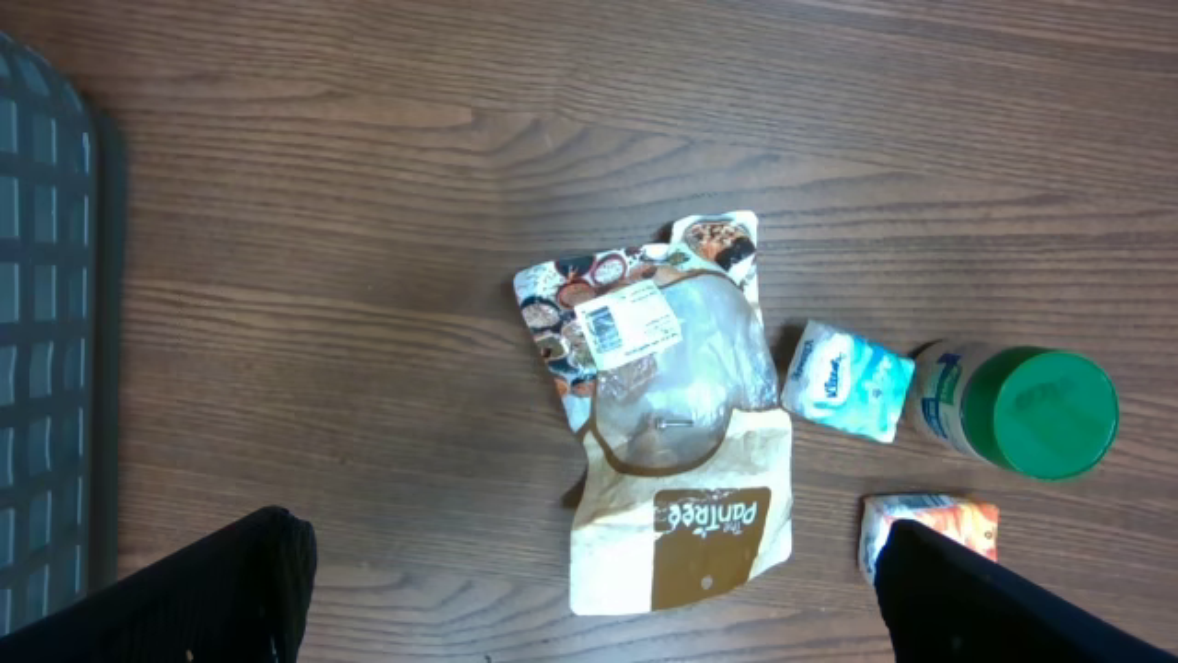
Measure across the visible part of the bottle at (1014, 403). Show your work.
Actual span ~ 6.2 cm
Endpoints: (1002, 467), (1026, 346)
Span in pixels = sqrt((1026 - 1002)**2 + (467 - 346)**2) = 123 px
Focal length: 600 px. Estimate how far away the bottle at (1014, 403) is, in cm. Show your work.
Depth = focal length * actual span / span in pixels = 600 * 6.2 / 123 = 30.2 cm
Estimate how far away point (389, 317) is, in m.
0.36
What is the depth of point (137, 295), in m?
0.35
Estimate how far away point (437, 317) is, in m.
0.36
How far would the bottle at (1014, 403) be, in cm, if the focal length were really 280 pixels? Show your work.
Depth = focal length * actual span / span in pixels = 280 * 6.2 / 123 = 14.1 cm
